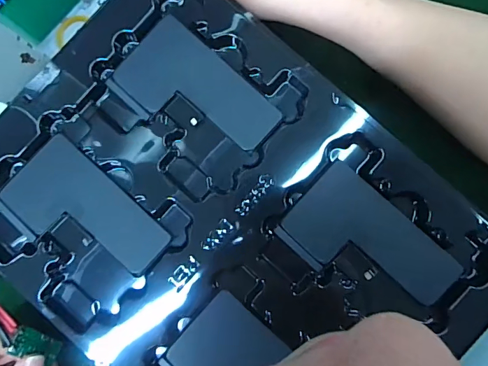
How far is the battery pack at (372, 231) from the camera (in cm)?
23.6
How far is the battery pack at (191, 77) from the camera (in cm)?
24.5
